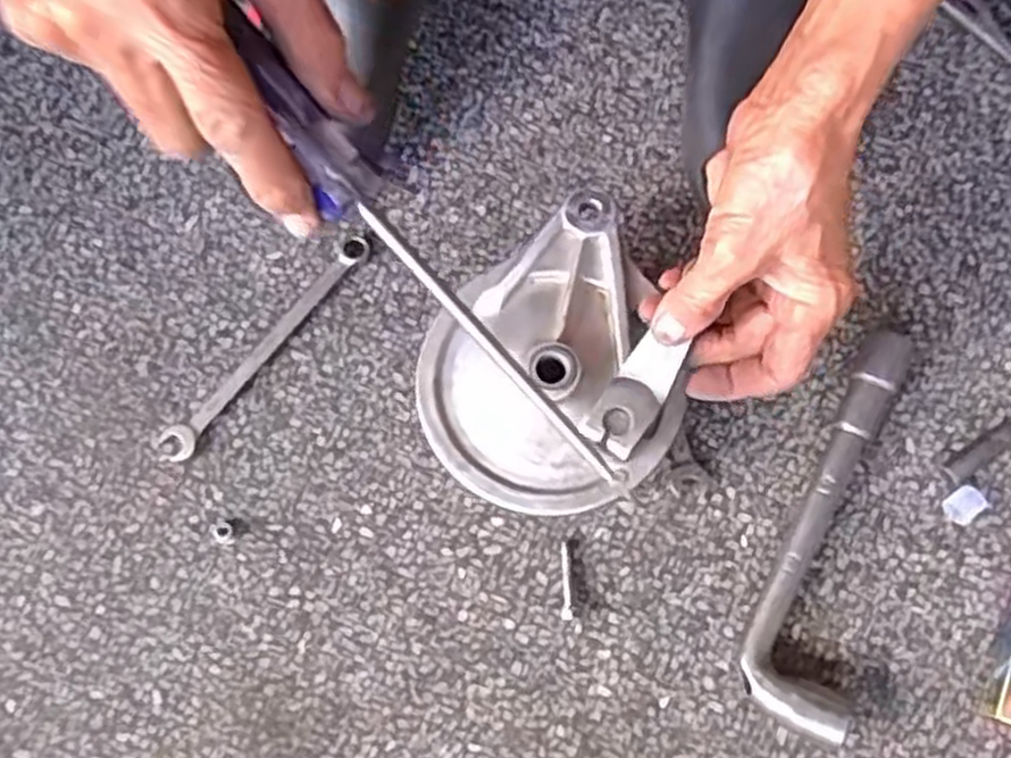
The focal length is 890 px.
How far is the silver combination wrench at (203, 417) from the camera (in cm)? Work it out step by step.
Opposite edges: (368, 242), (161, 460)
Physical size across the view ≈ 16.4 cm
Apparent size = √((368 − 161)² + (460 − 242)²) = 301 px
Depth = focal length × physical size ÷ apparent size = 890 × 16.4 ÷ 301 = 48.5 cm
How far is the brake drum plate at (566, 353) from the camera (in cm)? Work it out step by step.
Opposite edges: (496, 266), (599, 507)
Physical size across the view ≈ 12.6 cm
Apparent size = √((599 − 496)² + (507 − 266)²) = 262 px
Depth = focal length × physical size ÷ apparent size = 890 × 12.6 ÷ 262 = 42.8 cm
